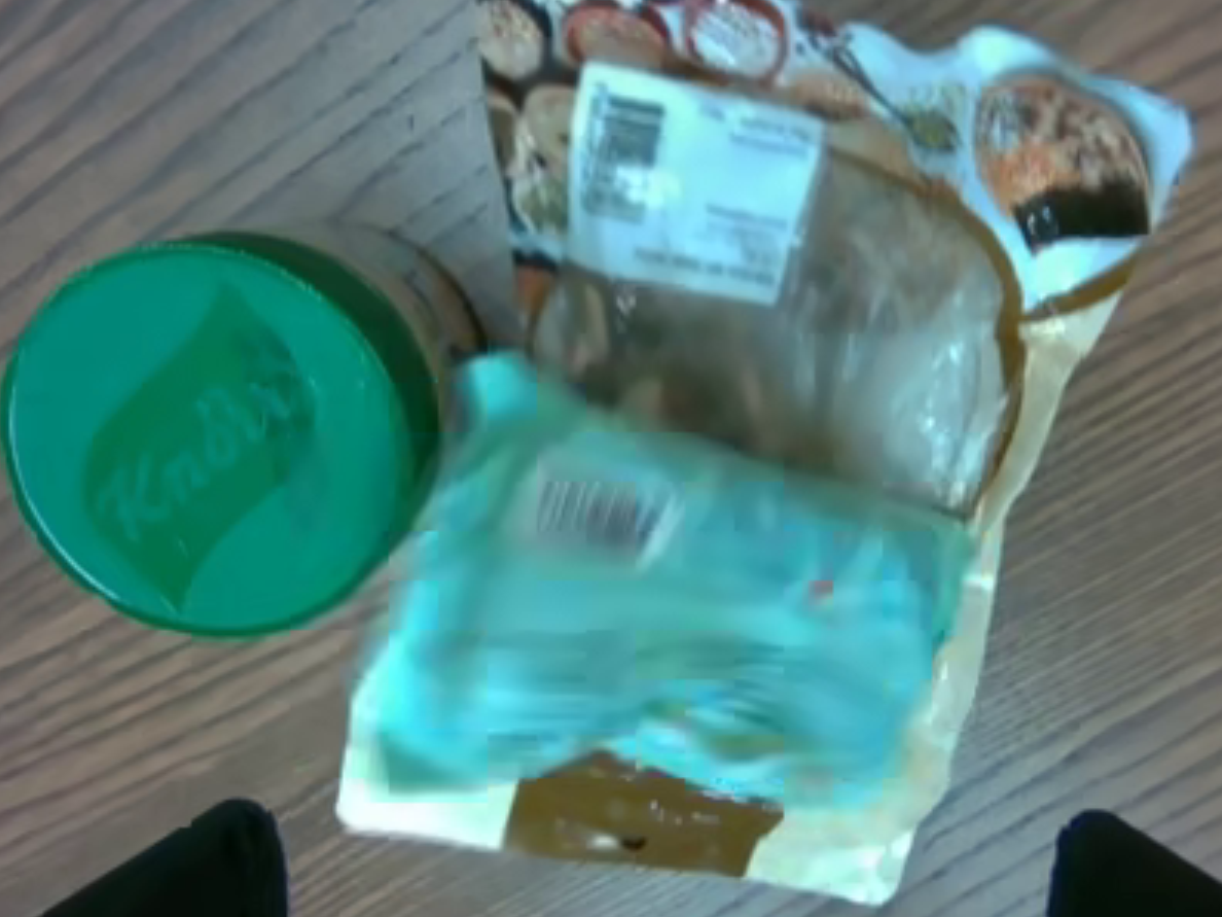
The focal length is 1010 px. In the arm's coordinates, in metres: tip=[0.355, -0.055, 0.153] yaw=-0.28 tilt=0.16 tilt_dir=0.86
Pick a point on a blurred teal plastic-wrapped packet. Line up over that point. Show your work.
Blurred teal plastic-wrapped packet: at (686, 606)
Spot straight below the gripper: (644, 535)
Error right in the image ≈ 0.007 m
Error up in the image ≈ -0.015 m
Image right, in the arm's axes = (cos(yaw), sin(yaw)) = (cos(-0.28), sin(-0.28)) = (0.961, -0.276)
Image up, in the arm's axes = (-sin(yaw), cos(yaw)) = (0.276, 0.961)
Move = error right * image right + error up * image up = 0.007 * (0.961, -0.276) + (-0.015) * (0.276, 0.961) = (0.003, -0.016) m
Goal = tip + move = (0.355, -0.055) + (0.003, -0.016) = (0.358, -0.071) m
Length of the move = sqrt(0.003^2 + (-0.016)^2) = 0.016 m
Lined up before moving (within 0.02 m)? 0.016 < 0.02, so yes
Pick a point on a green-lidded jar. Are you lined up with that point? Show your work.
Green-lidded jar: at (217, 427)
Spot straight below the gripper: (644, 535)
Error right in the image ≈ -0.068 m
Error up in the image ≈ 0.024 m
Image right, in the arm's axes = (cos(yaw), sin(yaw)) = (cos(-0.28), sin(-0.28)) = (0.961, -0.276)
Image up, in the arm's axes = (-sin(yaw), cos(yaw)) = (0.276, 0.961)
Move = error right * image right + error up * image up = -0.068 * (0.961, -0.276) + 0.024 * (0.276, 0.961) = (-0.059, 0.042) m
Goal = tip + move = (0.355, -0.055) + (-0.059, 0.042) = (0.296, -0.013) m
Length of the move = sqrt((-0.059)^2 + 0.042^2) = 0.072 m
Lined up (within 0.02 m)? 0.072 >= 0.02, so no
